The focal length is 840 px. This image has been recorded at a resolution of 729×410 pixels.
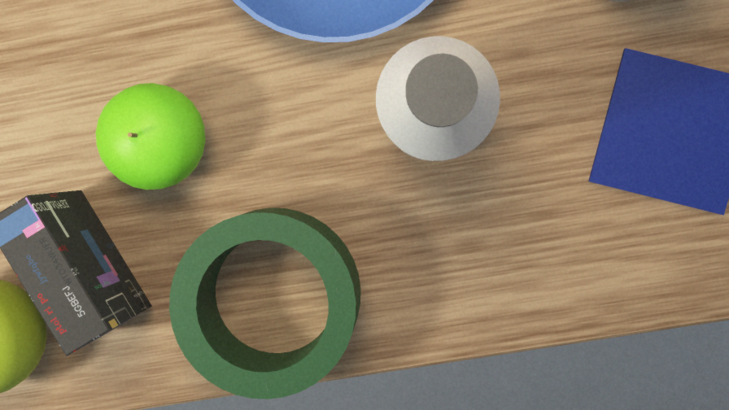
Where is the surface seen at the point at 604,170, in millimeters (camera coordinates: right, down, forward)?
(145, -21, 509)

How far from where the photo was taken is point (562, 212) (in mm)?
515

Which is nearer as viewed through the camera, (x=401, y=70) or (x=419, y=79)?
(x=419, y=79)

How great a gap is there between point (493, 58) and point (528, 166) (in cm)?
6.9

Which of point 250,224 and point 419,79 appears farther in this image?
point 250,224

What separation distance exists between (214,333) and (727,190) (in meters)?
0.32

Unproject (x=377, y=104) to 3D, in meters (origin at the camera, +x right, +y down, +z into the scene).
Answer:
(0.006, -0.048, 0.400)

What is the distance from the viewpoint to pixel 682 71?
0.50 m

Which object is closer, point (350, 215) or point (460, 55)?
point (460, 55)

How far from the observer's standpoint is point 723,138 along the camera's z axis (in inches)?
19.84

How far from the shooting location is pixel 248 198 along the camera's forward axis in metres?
0.53

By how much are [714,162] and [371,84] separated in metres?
0.21

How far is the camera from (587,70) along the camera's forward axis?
510 millimetres

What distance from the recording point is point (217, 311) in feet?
1.73

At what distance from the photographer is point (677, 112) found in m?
0.51

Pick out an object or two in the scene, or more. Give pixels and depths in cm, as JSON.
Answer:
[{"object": "bottle", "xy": [438, 98], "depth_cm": 34.9}, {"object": "tile", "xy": [666, 133], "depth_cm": 50.6}, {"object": "box", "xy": [69, 267], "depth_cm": 45.6}]

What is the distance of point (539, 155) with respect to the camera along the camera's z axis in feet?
1.69
